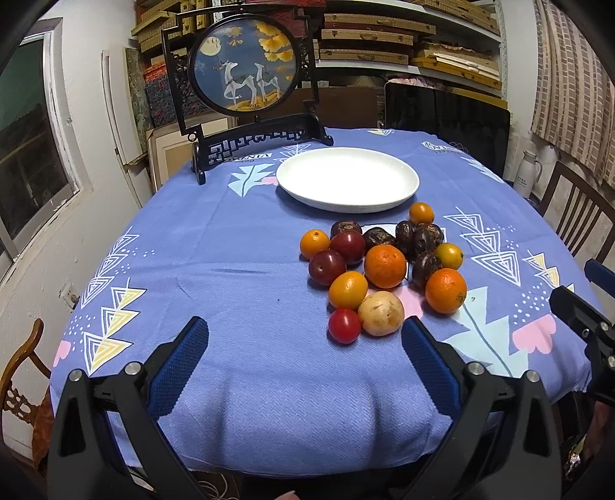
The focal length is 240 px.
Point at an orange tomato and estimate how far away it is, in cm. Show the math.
Position in the image: (314, 240)
Edges: (300, 250), (326, 234)
Size in pixels = sqrt((326 - 300)^2 + (250 - 234)^2) = 31 px
Real size ≈ 3.5 cm
Depth = focal length * real size / size in pixels = 240 * 3.5 / 31 = 27.1 cm
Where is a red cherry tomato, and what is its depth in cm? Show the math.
Position in the image: (344, 323)
Edges: (328, 326), (361, 326)
Size in pixels = 361 - 328 = 33 px
Real size ≈ 2.8 cm
Depth = focal length * real size / size in pixels = 240 * 2.8 / 33 = 20.4 cm
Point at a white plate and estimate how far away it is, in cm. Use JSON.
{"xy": [334, 179], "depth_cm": 44.0}
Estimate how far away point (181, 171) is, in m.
0.593
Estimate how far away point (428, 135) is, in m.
0.720
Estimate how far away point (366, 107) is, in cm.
116.7
